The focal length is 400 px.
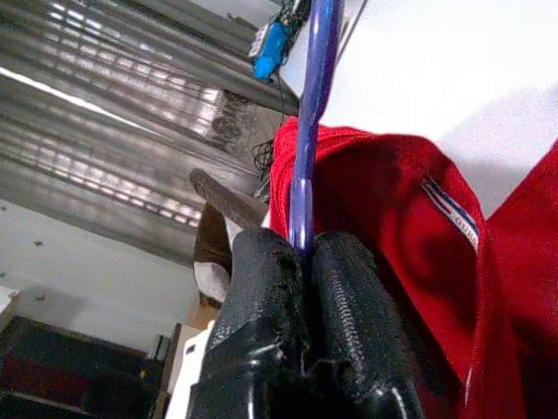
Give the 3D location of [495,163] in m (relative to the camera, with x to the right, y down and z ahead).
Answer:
(0.112, -0.024, 0.209)

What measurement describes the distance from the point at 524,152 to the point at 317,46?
0.158 m

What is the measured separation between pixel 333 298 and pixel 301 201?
3.1 centimetres

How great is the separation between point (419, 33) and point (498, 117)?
18.7 centimetres

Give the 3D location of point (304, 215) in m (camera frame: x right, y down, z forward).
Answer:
(0.006, 0.001, 0.094)

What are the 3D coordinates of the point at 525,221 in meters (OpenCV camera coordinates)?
(0.106, 0.005, 0.173)

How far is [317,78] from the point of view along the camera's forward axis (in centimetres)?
8.4

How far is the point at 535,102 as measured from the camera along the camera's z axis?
0.667ft

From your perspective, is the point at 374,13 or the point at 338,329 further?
the point at 374,13

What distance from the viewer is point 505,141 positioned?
0.692 ft

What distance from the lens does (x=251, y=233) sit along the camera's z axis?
0.088m

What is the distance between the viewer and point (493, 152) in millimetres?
217

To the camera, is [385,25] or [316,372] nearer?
[316,372]

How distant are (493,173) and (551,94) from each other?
4.5 centimetres

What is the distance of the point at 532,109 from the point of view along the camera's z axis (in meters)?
0.203

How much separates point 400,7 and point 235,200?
3.172 feet

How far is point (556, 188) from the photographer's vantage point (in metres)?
0.169

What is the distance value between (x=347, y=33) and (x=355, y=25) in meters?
0.017

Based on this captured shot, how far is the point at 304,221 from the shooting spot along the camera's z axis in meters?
0.093

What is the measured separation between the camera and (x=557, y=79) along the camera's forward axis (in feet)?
0.644
